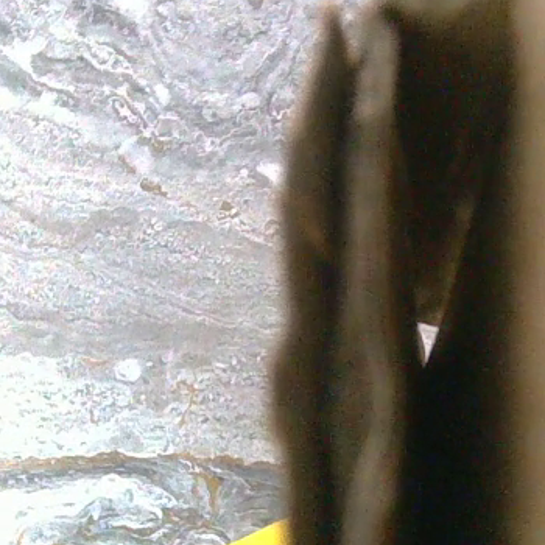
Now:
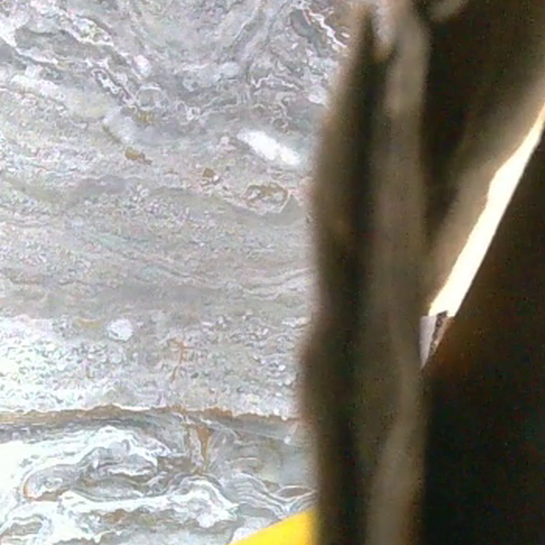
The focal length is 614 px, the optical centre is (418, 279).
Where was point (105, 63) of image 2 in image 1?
[123, 91]
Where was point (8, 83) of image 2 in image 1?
[22, 109]
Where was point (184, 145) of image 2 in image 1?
[201, 177]
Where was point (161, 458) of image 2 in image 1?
[166, 510]
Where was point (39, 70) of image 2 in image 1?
[55, 97]
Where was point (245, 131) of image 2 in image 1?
[265, 164]
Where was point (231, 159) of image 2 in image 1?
[249, 192]
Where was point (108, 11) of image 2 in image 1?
[128, 38]
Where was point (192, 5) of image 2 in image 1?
[214, 34]
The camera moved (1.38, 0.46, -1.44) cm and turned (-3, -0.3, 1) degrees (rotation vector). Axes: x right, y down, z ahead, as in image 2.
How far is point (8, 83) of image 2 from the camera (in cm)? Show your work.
Match in image 1: (22, 109)
Lens distortion: too large to triangulate
Depth by eye ≈ 27.2 cm
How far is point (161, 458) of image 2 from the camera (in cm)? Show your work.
Match in image 1: (166, 510)
Lens distortion: small
Corrected for the turn = (166, 510) rotated by (3, 0.3, -1) degrees = (178, 478)
Disparity in y = 478 − 458 = 20 px
Pixels from centre = 478 − 279 = 199 px
Depth = (focal length × move down − pixels from centre × move ahead) / disparity = (614 × 0.46 − 199 × (-1.44)) / 20 = (282.44 − (-286.56)) / 20 = 569 / 20 = 28.4 cm
